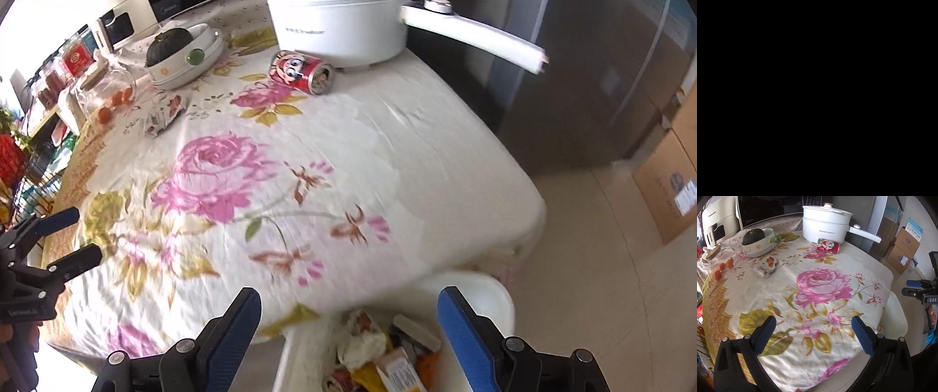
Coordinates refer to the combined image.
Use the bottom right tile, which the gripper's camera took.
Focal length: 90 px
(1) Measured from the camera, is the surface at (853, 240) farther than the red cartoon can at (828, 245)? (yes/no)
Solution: Yes
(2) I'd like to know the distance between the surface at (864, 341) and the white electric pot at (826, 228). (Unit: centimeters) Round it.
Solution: 37cm
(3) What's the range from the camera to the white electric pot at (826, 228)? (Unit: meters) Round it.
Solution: 0.30m
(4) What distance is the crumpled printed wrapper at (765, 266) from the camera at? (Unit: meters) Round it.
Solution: 0.28m
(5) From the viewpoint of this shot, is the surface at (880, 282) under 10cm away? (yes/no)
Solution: No
